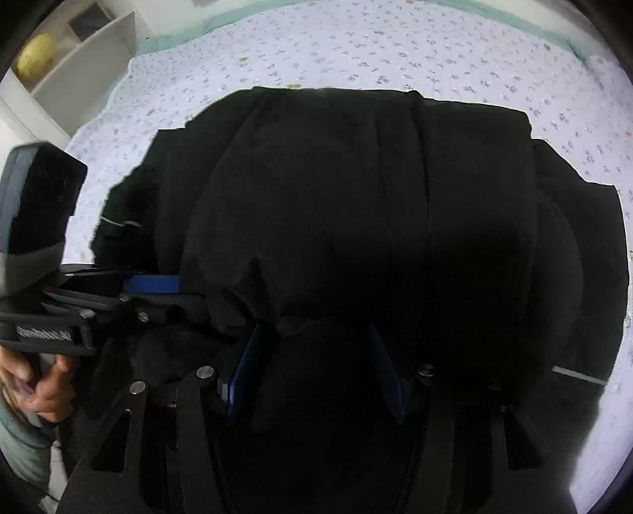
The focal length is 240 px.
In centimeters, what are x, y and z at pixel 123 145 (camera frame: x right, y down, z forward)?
(-42.3, -25.8, 35.9)

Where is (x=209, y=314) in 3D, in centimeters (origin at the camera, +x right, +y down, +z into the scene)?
(-6.2, 3.0, 12.8)

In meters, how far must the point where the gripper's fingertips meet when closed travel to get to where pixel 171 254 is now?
0.12

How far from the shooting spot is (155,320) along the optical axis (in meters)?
0.12

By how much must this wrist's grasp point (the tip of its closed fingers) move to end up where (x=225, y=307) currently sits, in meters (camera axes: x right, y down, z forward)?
(-0.050, -0.012, -0.006)

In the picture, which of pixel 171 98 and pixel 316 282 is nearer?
pixel 316 282

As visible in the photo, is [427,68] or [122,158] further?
[122,158]

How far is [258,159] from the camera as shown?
13.2 cm

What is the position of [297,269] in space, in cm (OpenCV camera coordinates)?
(-0.9, 0.3, 11.8)

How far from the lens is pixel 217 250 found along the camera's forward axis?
12.7 cm

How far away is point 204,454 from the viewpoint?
40mm

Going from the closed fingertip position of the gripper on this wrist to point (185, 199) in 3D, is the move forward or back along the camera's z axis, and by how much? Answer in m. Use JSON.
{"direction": "forward", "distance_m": 0.024}

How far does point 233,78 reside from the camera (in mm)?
319

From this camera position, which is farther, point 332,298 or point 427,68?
point 427,68

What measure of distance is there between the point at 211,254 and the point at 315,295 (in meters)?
0.06

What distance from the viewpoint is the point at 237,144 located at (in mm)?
138

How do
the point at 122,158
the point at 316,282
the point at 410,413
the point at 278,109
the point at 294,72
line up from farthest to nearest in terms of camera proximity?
the point at 122,158 → the point at 294,72 → the point at 278,109 → the point at 316,282 → the point at 410,413

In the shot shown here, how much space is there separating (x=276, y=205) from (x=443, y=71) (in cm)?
32.8

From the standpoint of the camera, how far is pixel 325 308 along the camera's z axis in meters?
0.12

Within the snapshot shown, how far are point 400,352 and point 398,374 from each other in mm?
14

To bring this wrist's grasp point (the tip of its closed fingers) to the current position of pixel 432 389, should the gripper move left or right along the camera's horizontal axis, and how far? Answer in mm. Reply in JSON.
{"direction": "right", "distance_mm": 38}

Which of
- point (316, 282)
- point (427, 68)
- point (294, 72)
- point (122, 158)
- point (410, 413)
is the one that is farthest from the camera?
point (122, 158)

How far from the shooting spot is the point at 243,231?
12.5 cm

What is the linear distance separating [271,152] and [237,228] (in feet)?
0.17

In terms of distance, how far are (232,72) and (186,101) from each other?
103 millimetres

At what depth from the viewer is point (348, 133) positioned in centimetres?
13.2

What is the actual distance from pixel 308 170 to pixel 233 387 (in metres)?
0.11
